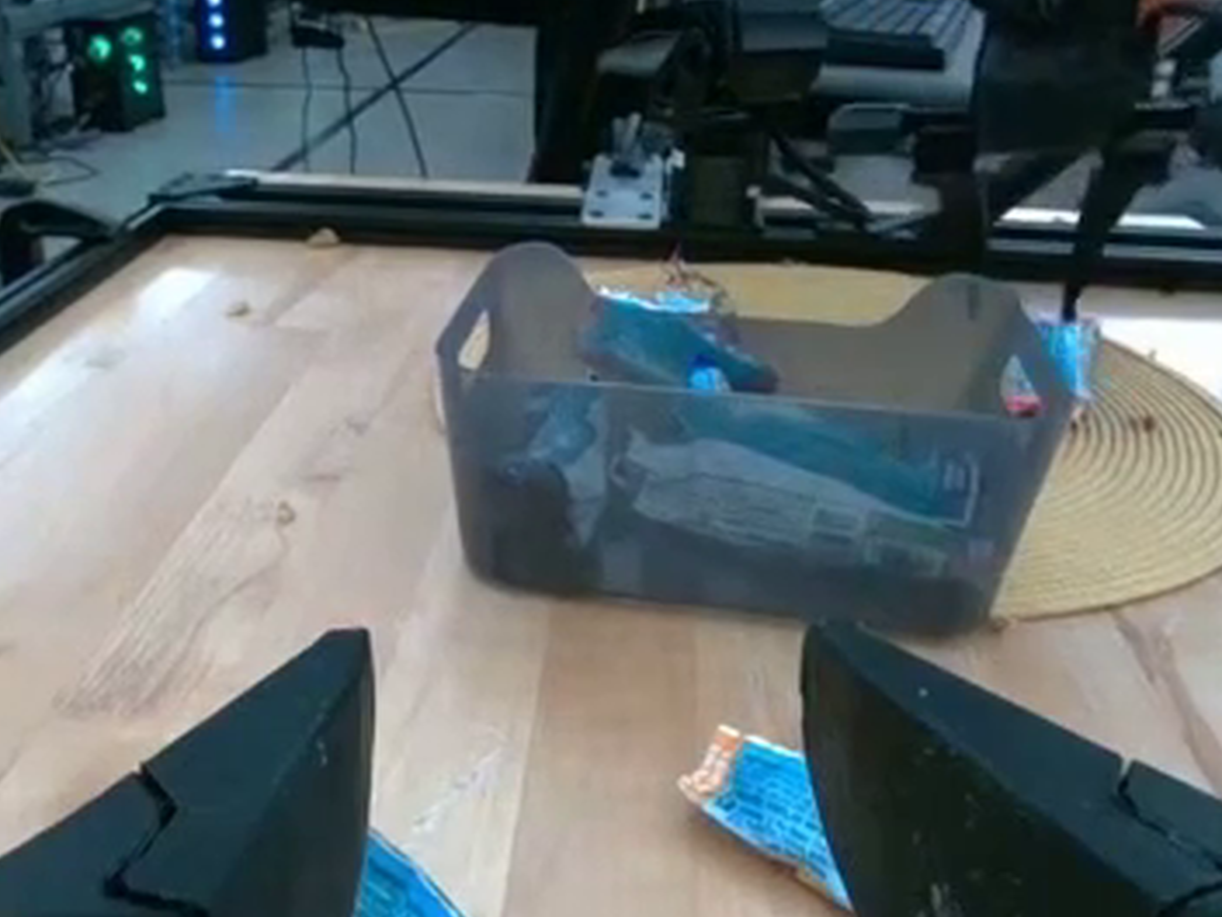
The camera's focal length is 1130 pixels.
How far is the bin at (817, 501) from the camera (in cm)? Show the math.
Actual span ≈ 18.0 cm
Edges: (450, 418), (1049, 463)
Span in the image = √((1049 - 450)² + (463 - 418)²) = 601 px
Depth = focal length · actual span / span in the image = 1130 · 18.0 / 601 = 33.8 cm
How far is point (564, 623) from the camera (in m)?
0.379
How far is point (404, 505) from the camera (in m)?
0.451
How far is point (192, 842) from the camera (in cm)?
6.5
